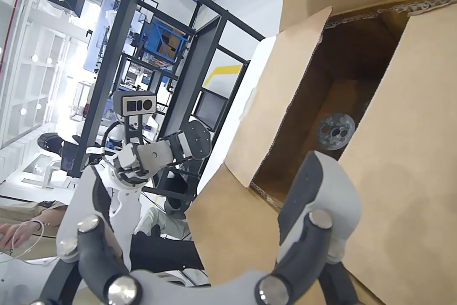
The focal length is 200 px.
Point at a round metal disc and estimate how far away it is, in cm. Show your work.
Pixel: (336, 130)
Edges: (318, 141), (354, 122)
Size in pixels = sqrt((354 - 318)^2 + (141 - 122)^2) = 41 px
Physical size: about 5.6 cm
Depth = focal length * physical size / size in pixels = 200 * 5.6 / 41 = 27.3 cm
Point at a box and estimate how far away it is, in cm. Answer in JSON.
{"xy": [379, 40], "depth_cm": 22.4}
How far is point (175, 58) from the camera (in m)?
3.179
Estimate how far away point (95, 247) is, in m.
0.069
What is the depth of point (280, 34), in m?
0.311
